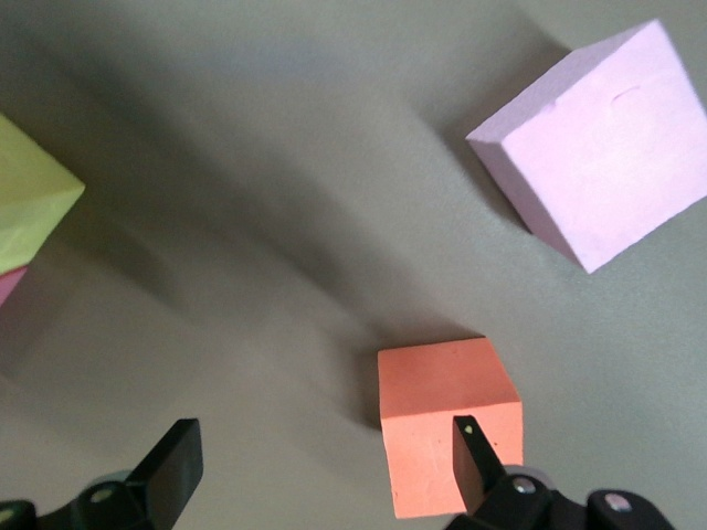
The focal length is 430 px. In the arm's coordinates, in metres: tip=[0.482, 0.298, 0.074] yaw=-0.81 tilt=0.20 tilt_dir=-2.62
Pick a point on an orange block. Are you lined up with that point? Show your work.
Orange block: at (433, 383)
Where the gripper would land: (342, 331)
Error right in the picture ~ 0.047 m
Error up in the picture ~ -0.010 m
Picture right, in the arm's axes = (cos(yaw), sin(yaw)) = (cos(-0.81), sin(-0.81)) = (0.689, -0.724)
Picture up, in the arm's axes = (-sin(yaw), cos(yaw)) = (0.724, 0.689)
Move = error right * picture right + error up * picture up = 0.047 * (0.689, -0.724) + (-0.010) * (0.724, 0.689) = (0.025, -0.041) m
Goal = tip + move = (0.482, 0.298) + (0.025, -0.041) = (0.507, 0.257) m
Distance to move = sqrt(0.025**2 + (-0.041)**2) = 0.048 m
Lined up (within 0.02 m)? 0.048 >= 0.02, so no
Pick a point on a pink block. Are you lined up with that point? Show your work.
Pink block: at (594, 154)
Where the gripper would land: (342, 331)
Error right in the picture ~ 0.096 m
Error up in the picture ~ 0.098 m
Picture right, in the arm's axes = (cos(yaw), sin(yaw)) = (cos(-0.81), sin(-0.81)) = (0.689, -0.724)
Picture up, in the arm's axes = (-sin(yaw), cos(yaw)) = (0.724, 0.689)
Move = error right * picture right + error up * picture up = 0.096 * (0.689, -0.724) + 0.098 * (0.724, 0.689) = (0.137, -0.002) m
Goal = tip + move = (0.482, 0.298) + (0.137, -0.002) = (0.619, 0.296) m
Distance to move = sqrt(0.137**2 + (-0.002)**2) = 0.137 m
Lined up (within 0.02 m)? 0.137 >= 0.02, so no
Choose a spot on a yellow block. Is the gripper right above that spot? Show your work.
Yellow block: at (40, 190)
Where the gripper would land: (342, 331)
Error right in the picture ~ -0.129 m
Error up in the picture ~ 0.083 m
Picture right, in the arm's axes = (cos(yaw), sin(yaw)) = (cos(-0.81), sin(-0.81)) = (0.689, -0.724)
Picture up, in the arm's axes = (-sin(yaw), cos(yaw)) = (0.724, 0.689)
Move = error right * picture right + error up * picture up = -0.129 * (0.689, -0.724) + 0.083 * (0.724, 0.689) = (-0.029, 0.151) m
Goal = tip + move = (0.482, 0.298) + (-0.029, 0.151) = (0.453, 0.449) m
Distance to move = sqrt((-0.029)**2 + 0.151**2) = 0.154 m
Lined up (within 0.02 m)? 0.154 >= 0.02, so no
